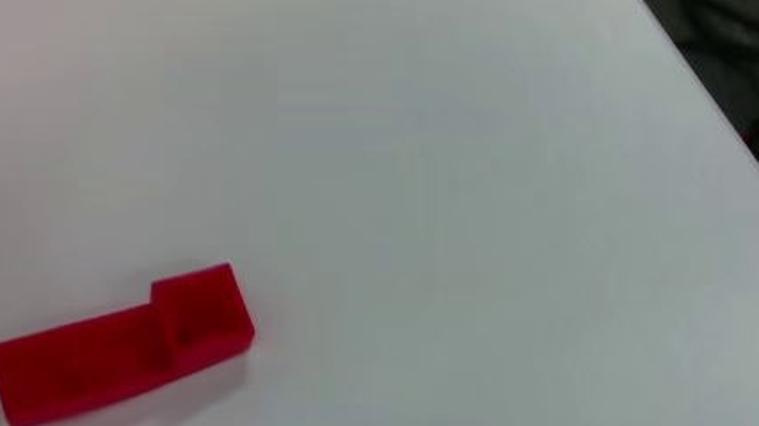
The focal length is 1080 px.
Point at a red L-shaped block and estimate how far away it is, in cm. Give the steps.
Position in the image: (114, 348)
Edges: (108, 315), (139, 394)
Size in pixels = √((139 − 108)² + (394 − 315)²) = 85 px
Real size ≈ 1.7 cm
Depth = focal length × real size ÷ size in pixels = 1080 × 1.7 ÷ 85 = 21.6 cm
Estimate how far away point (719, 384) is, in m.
0.20
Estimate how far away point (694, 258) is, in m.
0.21
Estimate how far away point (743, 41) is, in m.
1.27
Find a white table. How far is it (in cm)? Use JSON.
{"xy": [498, 286], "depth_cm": 21.3}
